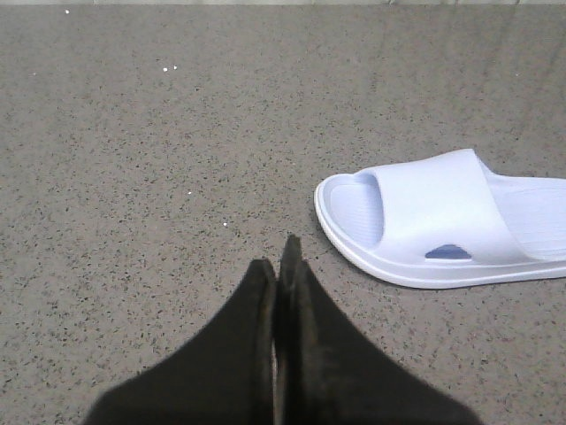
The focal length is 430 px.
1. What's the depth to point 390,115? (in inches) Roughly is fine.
It's 18 inches away.
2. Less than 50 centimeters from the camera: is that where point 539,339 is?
Yep
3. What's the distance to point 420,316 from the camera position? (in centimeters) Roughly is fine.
I'd estimate 30 centimeters.
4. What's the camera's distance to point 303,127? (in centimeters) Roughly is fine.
Point 303,127 sits about 45 centimeters away.
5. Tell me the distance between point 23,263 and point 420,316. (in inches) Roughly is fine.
~11 inches
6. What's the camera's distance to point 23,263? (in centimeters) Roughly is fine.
Somewhere near 33 centimeters.
